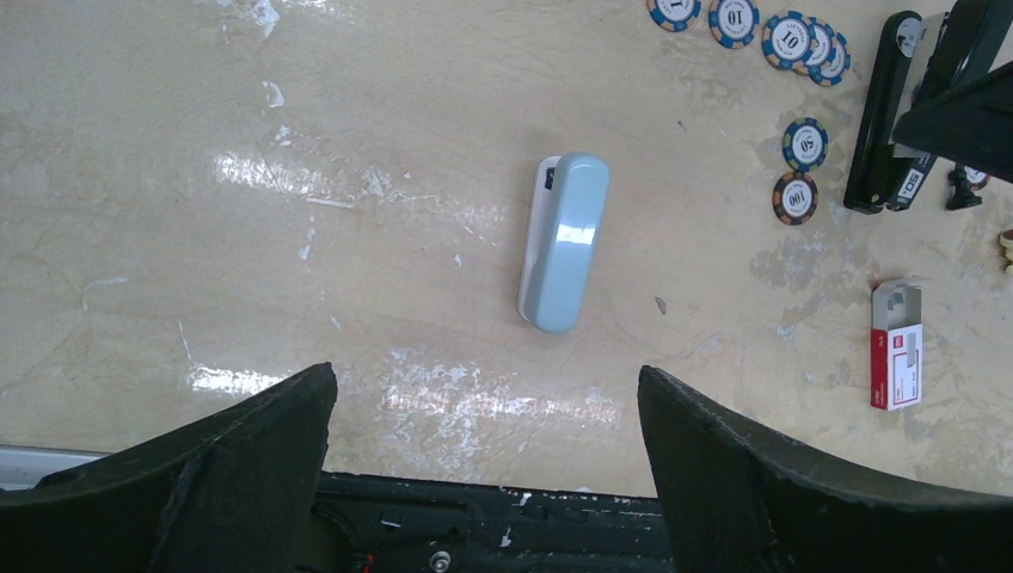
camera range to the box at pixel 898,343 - 408 millimetres
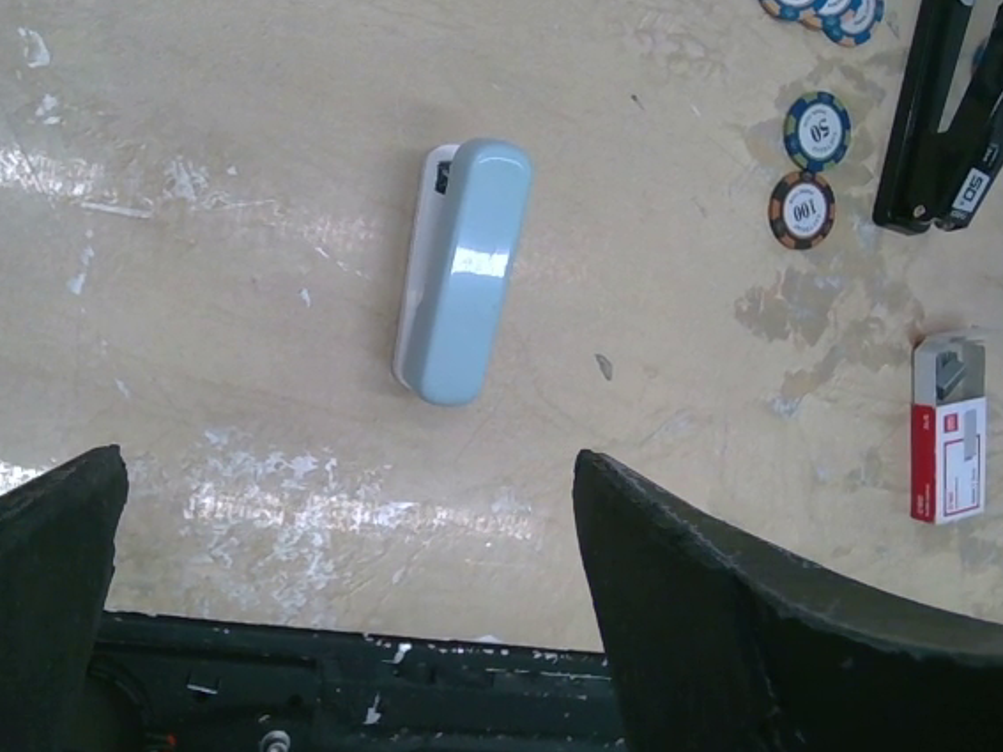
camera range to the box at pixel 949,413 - 410 millimetres
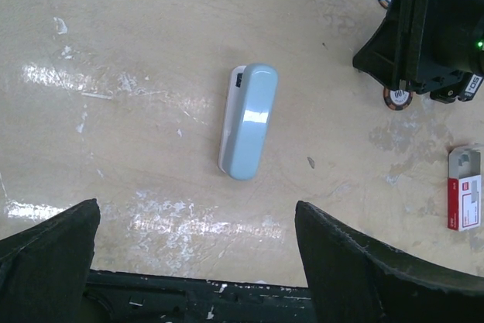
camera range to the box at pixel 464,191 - 407 millimetres
